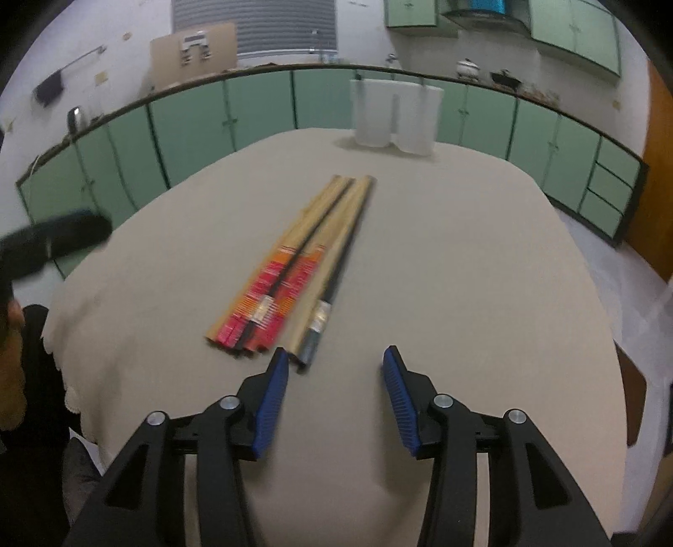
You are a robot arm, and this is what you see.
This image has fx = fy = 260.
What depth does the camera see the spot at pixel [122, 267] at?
0.196 m
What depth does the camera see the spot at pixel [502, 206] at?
0.259 m
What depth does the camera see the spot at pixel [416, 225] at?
0.221 m
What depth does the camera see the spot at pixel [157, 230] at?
0.239 m
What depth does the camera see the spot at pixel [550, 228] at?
0.232 m
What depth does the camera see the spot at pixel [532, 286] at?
0.164 m
